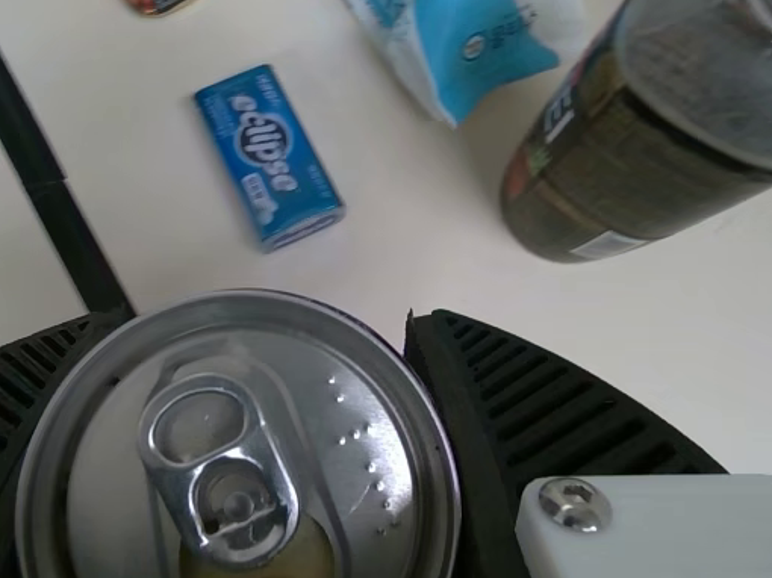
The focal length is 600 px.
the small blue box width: 1.5 inches
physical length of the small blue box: 3.1 inches
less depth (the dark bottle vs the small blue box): the dark bottle
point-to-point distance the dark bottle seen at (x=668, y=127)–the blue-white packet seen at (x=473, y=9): 4.2 inches
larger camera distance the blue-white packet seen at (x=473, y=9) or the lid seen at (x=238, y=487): the blue-white packet
